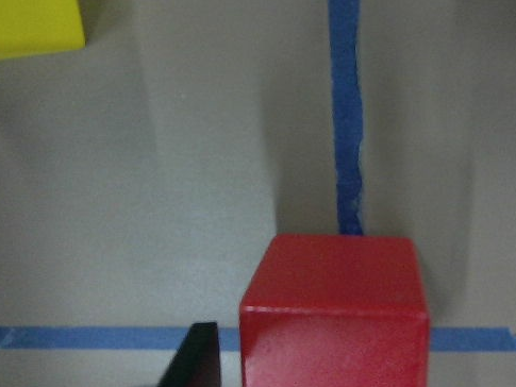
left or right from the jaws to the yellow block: Left
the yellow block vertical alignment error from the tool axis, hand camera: Up: 100 mm
